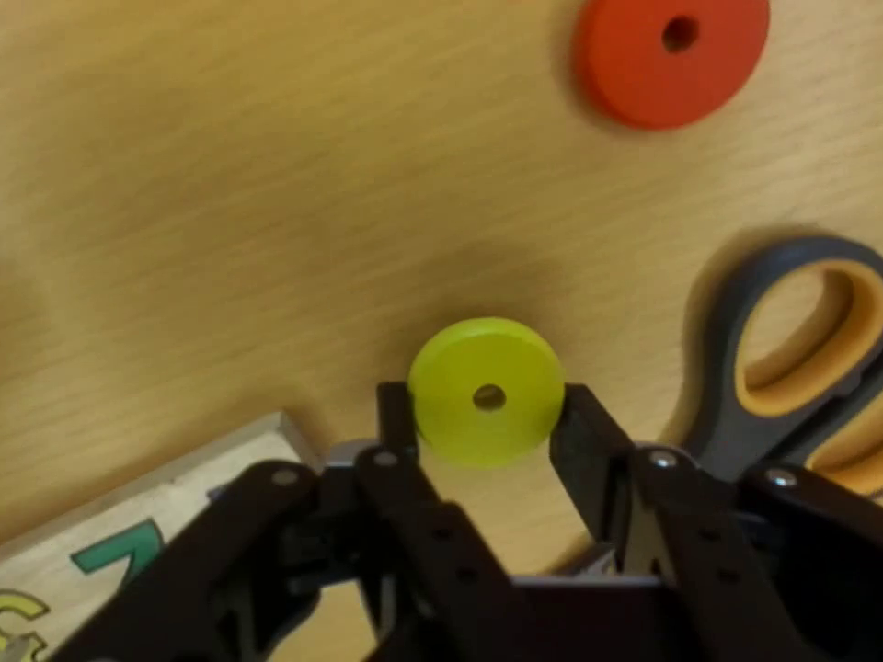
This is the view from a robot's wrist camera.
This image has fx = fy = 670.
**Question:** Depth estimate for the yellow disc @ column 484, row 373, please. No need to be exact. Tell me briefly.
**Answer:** Roughly 153 millimeters from the viewpoint.

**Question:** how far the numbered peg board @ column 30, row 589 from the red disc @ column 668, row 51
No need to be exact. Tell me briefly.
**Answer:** Best guess: 215 millimeters.

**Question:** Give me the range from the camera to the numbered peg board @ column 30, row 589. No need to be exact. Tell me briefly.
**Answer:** Close to 197 millimeters.

